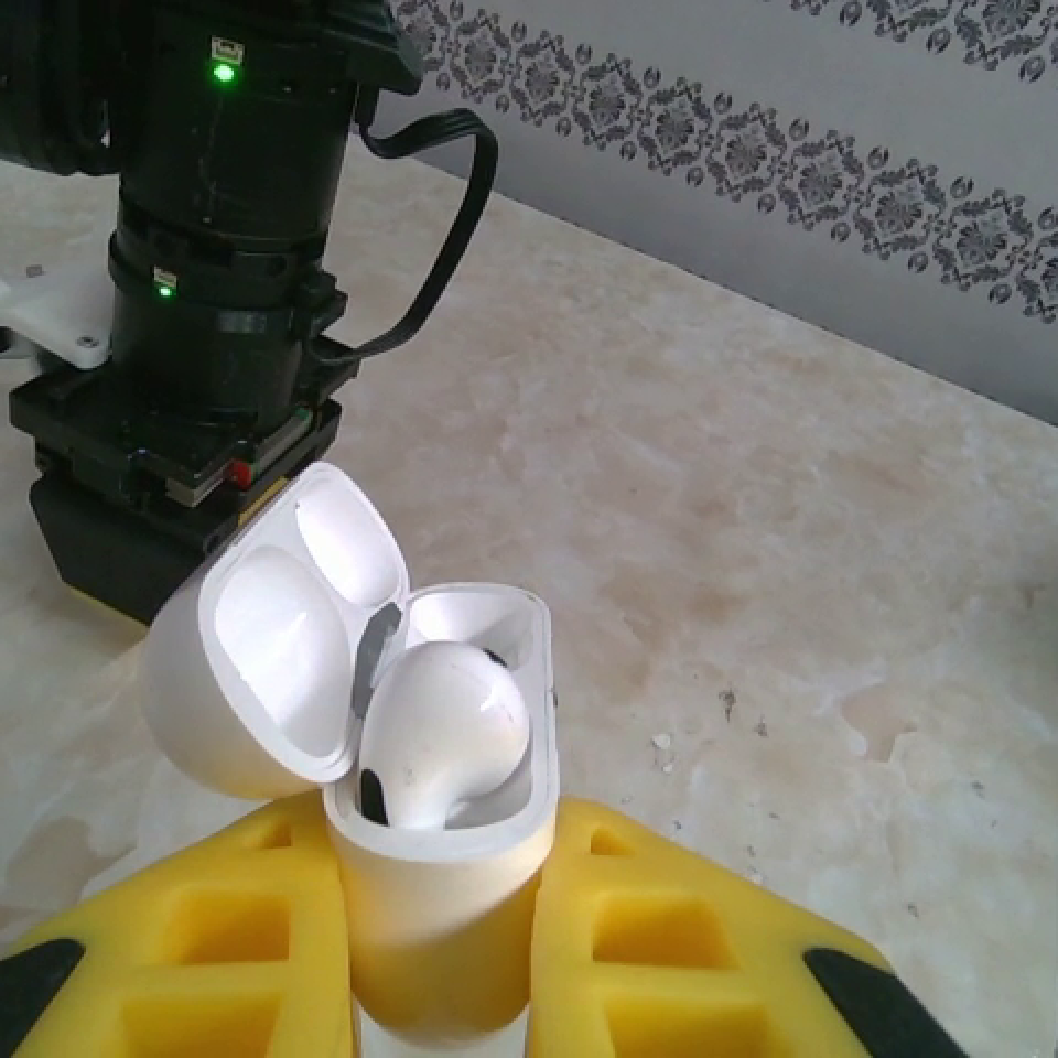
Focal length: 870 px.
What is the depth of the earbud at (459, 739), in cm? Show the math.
Real size: about 1.5 cm
Edge pixels: (365, 727), (527, 748)
Apparent size = sqrt((527 - 365)^2 + (748 - 727)^2) = 163 px
Depth = focal length * real size / apparent size = 870 * 1.5 / 163 = 8.0 cm
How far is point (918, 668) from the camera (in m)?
0.378
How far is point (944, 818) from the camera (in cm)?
32.1
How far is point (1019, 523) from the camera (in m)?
0.478
